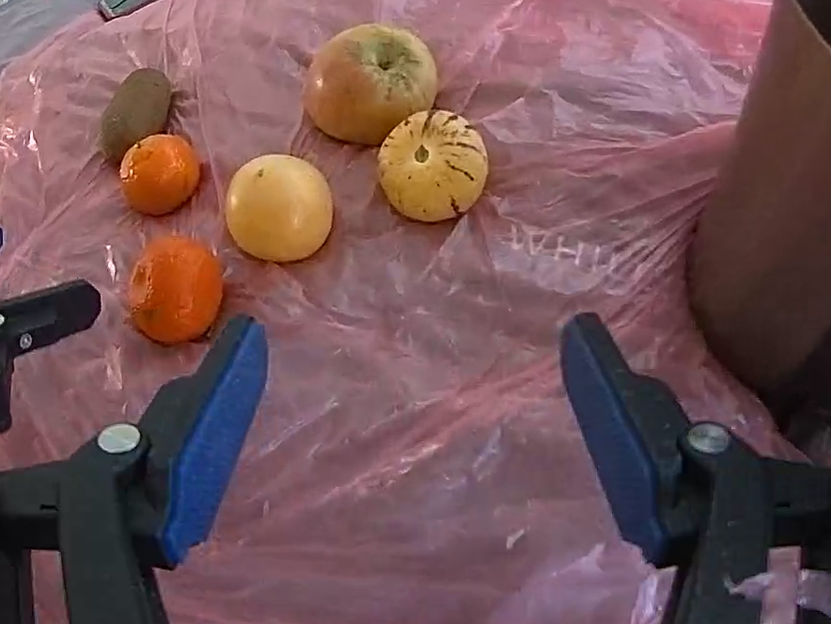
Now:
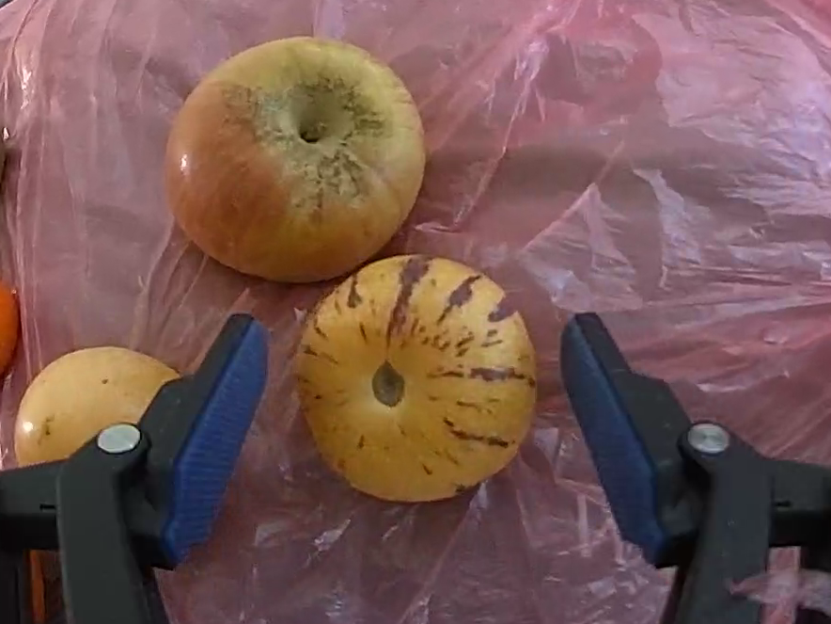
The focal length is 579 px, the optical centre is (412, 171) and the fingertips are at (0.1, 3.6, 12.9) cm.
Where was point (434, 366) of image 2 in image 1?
[441, 141]
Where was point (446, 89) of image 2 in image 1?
[449, 56]
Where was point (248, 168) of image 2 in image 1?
[357, 74]
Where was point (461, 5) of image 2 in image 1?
[456, 16]
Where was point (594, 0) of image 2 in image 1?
[534, 15]
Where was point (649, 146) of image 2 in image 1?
[551, 80]
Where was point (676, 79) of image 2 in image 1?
[571, 50]
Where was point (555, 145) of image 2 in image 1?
[504, 82]
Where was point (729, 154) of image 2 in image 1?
[594, 82]
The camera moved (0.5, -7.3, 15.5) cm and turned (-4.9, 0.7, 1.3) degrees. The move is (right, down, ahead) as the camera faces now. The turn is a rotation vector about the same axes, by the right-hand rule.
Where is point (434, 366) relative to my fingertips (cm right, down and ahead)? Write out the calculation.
Match in image 1: (441, 141)
Lens distortion: small
Corrected for the turn = (441, 141) rotated by (4.9, -0.7, -1.3) degrees = (433, 90)
Parallax in y = 90 - 366 = -276 px
Pixels from centre = 90 - 171 = -81 px
Depth = (focal length * move down - pixels from centre * move ahead) / parallax = (579 * (-7.3) - (-81) * 15.5) / (-276) = (-4226.7 - (-1255.5)) / (-276) = -2971.2 / (-276) = 10.8 cm
Right of the camera: about 0.4 cm
Down from the camera: about 3.8 cm
Offset = (right, down, depth) - fingertips = (0.4, 3.8, 10.8) - (0.1, 3.6, 12.9) = (0.3, 0.2, -2.1) cm
Would closing now pinch that exact spot? yes
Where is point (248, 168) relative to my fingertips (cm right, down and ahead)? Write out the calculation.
Match in image 1: (357, 74)
Lens distortion: small
Corrected for the turn = (357, 74) rotated by (4.9, -0.7, -1.3) degrees = (346, 23)
Parallax in y = 23 - 168 = -145 px
Pixels from centre = 23 - 171 = -148 px
Depth = (focal length * move down - pixels from centre * move ahead) / parallax = (579 * (-7.3) - (-148) * 15.5) / (-145) = (-4226.7 - (-2294)) / (-145) = -1932.7 / (-145) = 13.3 cm
Right of the camera = (x - centre x) * depth / focal length = (248 - 412) * 13.3 / 579 = -3.8 cm
Down from the camera = (y - centre y) * depth / focal length = (168 - 171) * 13.3 / 579 = -0.1 cm
Offset = (right, down, depth) - fingertips = (-3.8, -0.1, 13.3) - (0.1, 3.6, 12.9) = (-3.9, -3.7, 0.4) cm
Would closing now pinch that exact spot? no
